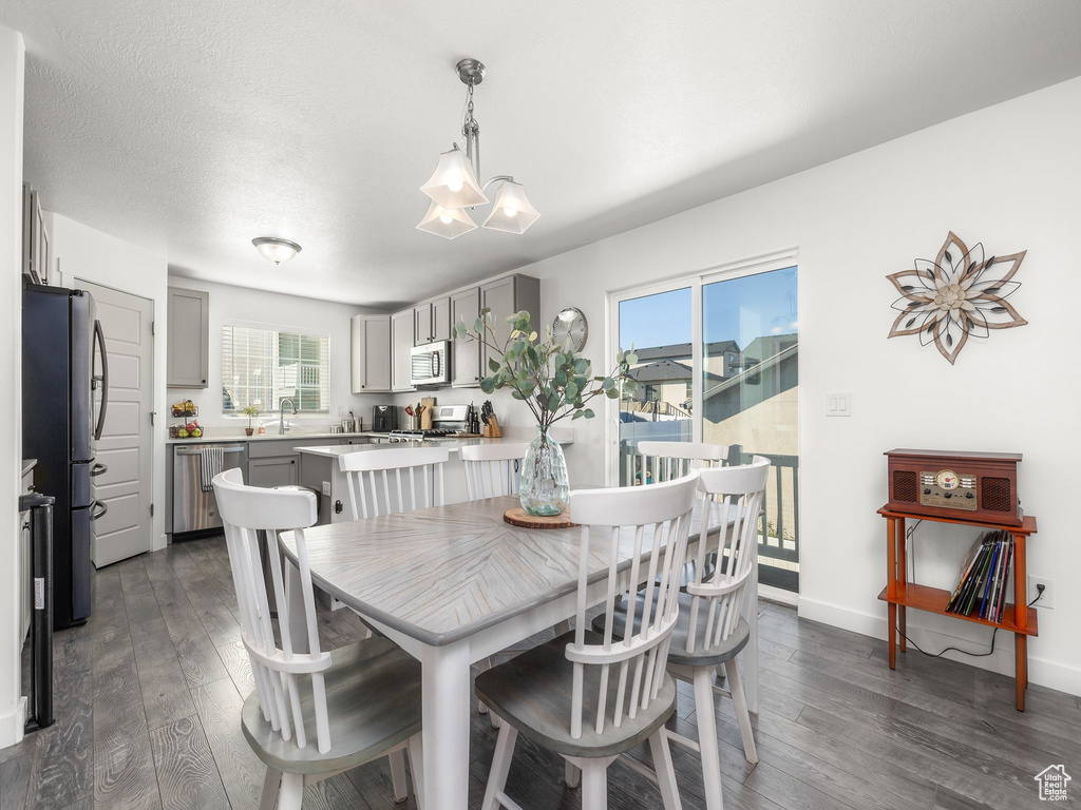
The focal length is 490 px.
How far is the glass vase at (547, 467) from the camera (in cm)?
168.8
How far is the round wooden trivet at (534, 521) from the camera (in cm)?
160.7
